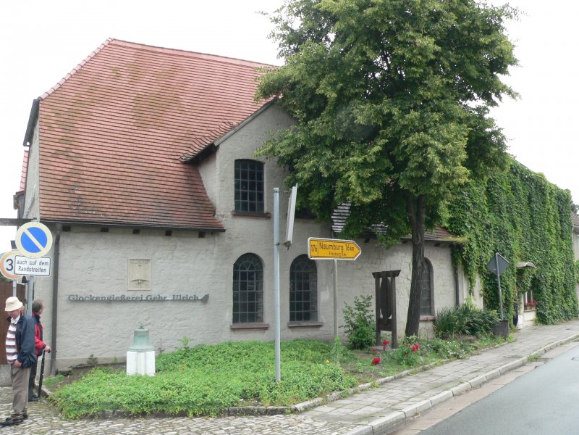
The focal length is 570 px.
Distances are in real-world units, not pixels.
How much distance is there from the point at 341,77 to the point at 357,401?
308 inches

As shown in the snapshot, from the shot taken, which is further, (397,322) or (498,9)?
(397,322)

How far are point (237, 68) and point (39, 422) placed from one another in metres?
15.8

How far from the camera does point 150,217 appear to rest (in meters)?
14.3

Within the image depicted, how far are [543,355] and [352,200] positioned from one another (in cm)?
766

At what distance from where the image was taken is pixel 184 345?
44.7 ft

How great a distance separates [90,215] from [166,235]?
2.00 meters

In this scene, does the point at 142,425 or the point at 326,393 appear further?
the point at 326,393

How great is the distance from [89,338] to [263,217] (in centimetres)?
559

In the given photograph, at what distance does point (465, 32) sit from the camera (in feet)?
45.1

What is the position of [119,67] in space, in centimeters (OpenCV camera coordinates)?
(-563, -493, 1872)

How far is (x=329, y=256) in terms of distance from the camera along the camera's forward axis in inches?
417

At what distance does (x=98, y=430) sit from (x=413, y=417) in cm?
471

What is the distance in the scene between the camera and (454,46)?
14.2 meters

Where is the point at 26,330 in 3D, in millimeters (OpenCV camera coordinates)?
(-4037, 1738, 8703)

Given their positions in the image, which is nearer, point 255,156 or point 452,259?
point 255,156

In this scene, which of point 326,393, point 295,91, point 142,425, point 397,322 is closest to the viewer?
point 142,425

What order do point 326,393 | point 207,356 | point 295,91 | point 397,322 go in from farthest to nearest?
point 397,322 → point 295,91 → point 207,356 → point 326,393

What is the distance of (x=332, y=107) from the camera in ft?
46.8

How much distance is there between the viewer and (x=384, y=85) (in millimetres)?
14633

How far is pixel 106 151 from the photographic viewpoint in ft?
50.9

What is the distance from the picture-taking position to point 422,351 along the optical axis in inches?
568

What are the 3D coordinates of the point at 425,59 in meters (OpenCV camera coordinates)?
(3.19, -3.69, 13.28)
